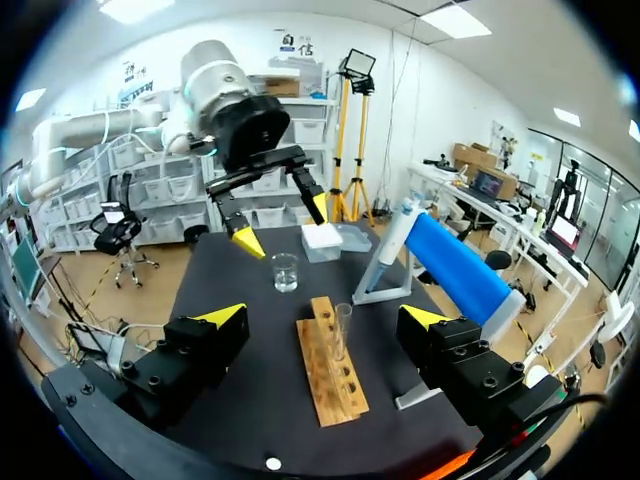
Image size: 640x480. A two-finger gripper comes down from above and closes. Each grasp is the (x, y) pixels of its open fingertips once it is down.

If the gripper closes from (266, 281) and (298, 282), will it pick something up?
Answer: No

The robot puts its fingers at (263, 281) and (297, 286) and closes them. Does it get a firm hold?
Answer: No

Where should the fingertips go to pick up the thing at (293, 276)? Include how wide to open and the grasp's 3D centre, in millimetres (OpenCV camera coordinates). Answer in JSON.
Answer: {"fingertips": [[271, 277], [299, 273]], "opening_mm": 71, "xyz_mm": [-94, 104, 506]}

